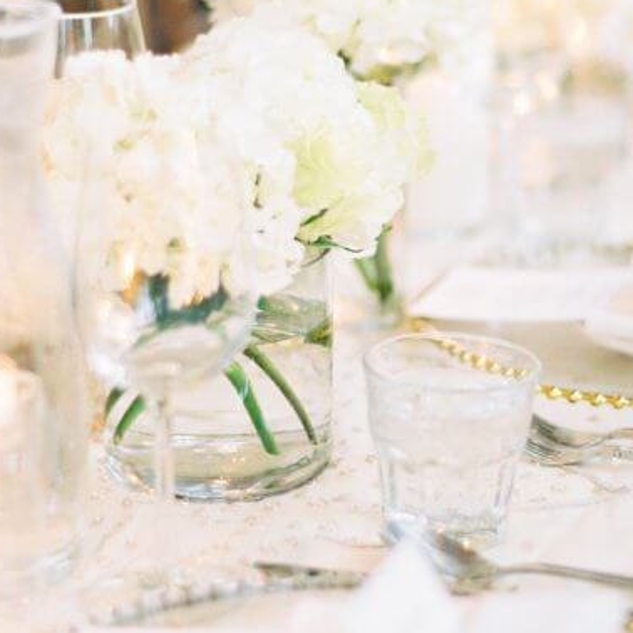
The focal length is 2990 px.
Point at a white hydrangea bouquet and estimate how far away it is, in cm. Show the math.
Location: (228, 181)
Endpoints: (77, 250), (402, 102)
Span in the image = sqrt((402 - 77)^2 + (250 - 102)^2) = 357 px
True span ≈ 17.3 cm
Distance from the camera = focal length * true span / span in the image = 2990 * 17.3 / 357 = 144.9 cm
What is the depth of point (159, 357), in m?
1.423
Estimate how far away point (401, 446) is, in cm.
147.5
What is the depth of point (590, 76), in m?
2.082
